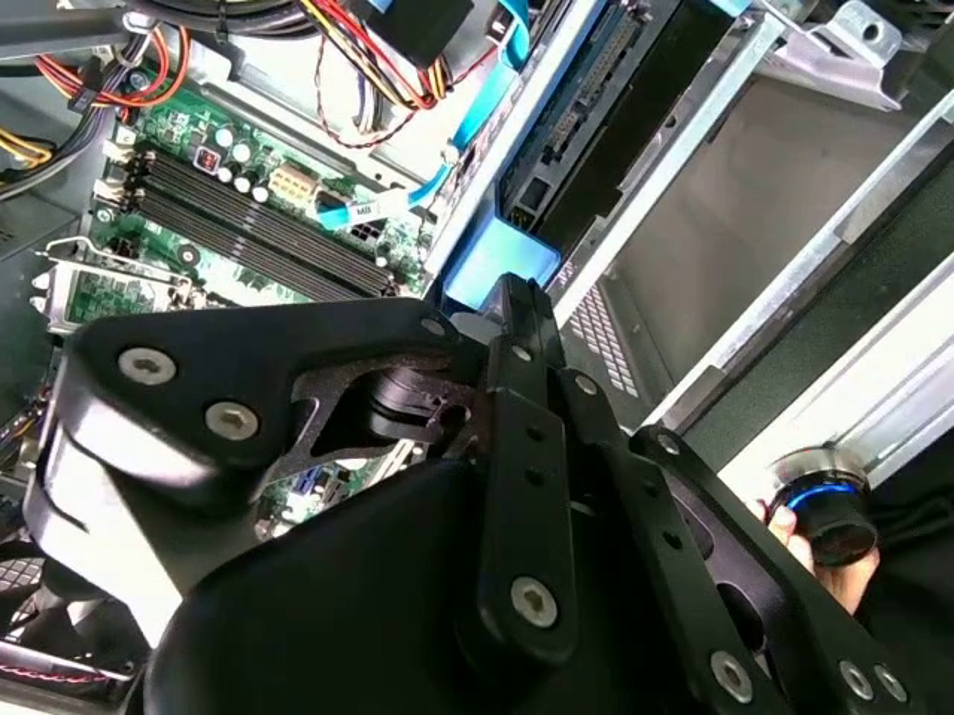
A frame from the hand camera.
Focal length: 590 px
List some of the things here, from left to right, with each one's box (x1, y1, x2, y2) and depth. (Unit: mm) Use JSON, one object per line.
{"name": "black cable bundle", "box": [0, 34, 149, 201], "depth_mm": 270}
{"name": "red and yellow wire", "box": [36, 28, 191, 109], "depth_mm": 234}
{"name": "green motherboard", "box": [67, 88, 431, 323], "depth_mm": 279}
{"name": "black ram slot", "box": [139, 195, 359, 301], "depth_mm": 312}
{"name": "black ram slot", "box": [140, 147, 389, 295], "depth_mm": 285}
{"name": "red and yellow wire", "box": [300, 0, 474, 112], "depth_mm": 205}
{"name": "blue plastic drive bracket", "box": [444, 194, 560, 310], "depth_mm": 160}
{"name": "silver metal bracket", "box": [760, 0, 902, 110], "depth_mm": 143}

